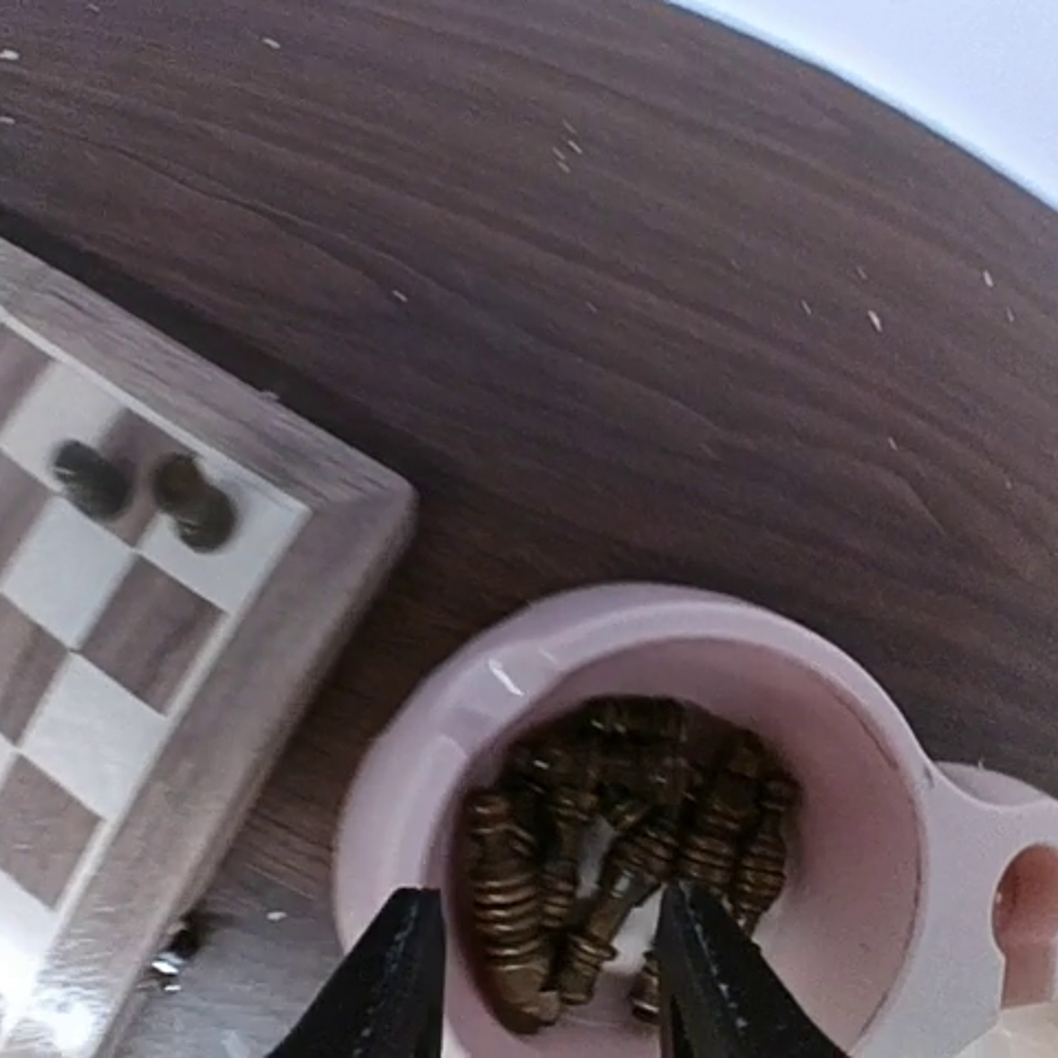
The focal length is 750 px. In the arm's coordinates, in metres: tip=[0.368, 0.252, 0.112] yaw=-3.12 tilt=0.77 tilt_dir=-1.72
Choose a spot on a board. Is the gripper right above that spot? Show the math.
Board: pixel (67, 695)
Where the gripper would land: (502, 864)
Gap right in the picture ≈ -0.109 m
Gap up in the picture ≈ 0.035 m
Picture right, in the arm's axes = (cos(yaw), sin(yaw)) = (cos(-3.12), sin(-3.12)) = (-1.000, -0.022)
Picture up, in the arm's axes = (-sin(yaw), cos(yaw)) = (0.022, -1.000)
Move = gap right · picture right + gap up · picture up = -0.109 · (-1.000, -0.022) + 0.035 · (0.022, -1.000) = (0.110, -0.033) m
New position = tip + move = (0.368, 0.252) + (0.110, -0.033) = (0.478, 0.219) m
Length of the move = √(0.110² + (-0.033)²) = 0.115 m
Lined up (within 0.02 m)? 0.115 ≥ 0.02, so no
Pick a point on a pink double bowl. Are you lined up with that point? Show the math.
Pink double bowl: pixel (929, 931)
Where the gripper would land: (502, 864)
Gap right in the picture ≈ 0.103 m
Gap up in the picture ≈ -0.026 m
Picture right, in the arm's axes = (cos(yaw), sin(yaw)) = (cos(-3.12), sin(-3.12)) = (-1.000, -0.022)
Picture up, in the arm's axes = (-sin(yaw), cos(yaw)) = (0.022, -1.000)
Move = gap right · picture right + gap up · picture up = 0.103 · (-1.000, -0.022) + (-0.026) · (0.022, -1.000) = (-0.104, 0.024) m
New position = tip + move = (0.368, 0.252) + (-0.104, 0.024) = (0.264, 0.276) m
Length of the move = √((-0.104)² + 0.024²) = 0.107 m
Lined up (within 0.02 m)? 0.107 ≥ 0.02, so no
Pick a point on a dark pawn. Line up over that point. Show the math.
Dark pawn: pixel (95, 483)
Where the gripper would land: (502, 864)
Gap right in the picture ≈ -0.102 m
Gap up in the picture ≈ 0.086 m
Picture right, in the arm's axes = (cos(yaw), sin(yaw)) = (cos(-3.12), sin(-3.12)) = (-1.000, -0.022)
Picture up, in the arm's axes = (-sin(yaw), cos(yaw)) = (0.022, -1.000)
Move = gap right · picture right + gap up · picture up = -0.102 · (-1.000, -0.022) + 0.086 · (0.022, -1.000) = (0.104, -0.084) m
New position = tip + move = (0.368, 0.252) + (0.104, -0.084) = (0.472, 0.168) m
Length of the move = √(0.104² + (-0.084)²) = 0.134 m
Lined up already (within 0.02 m)? 0.134 ≥ 0.02, so no
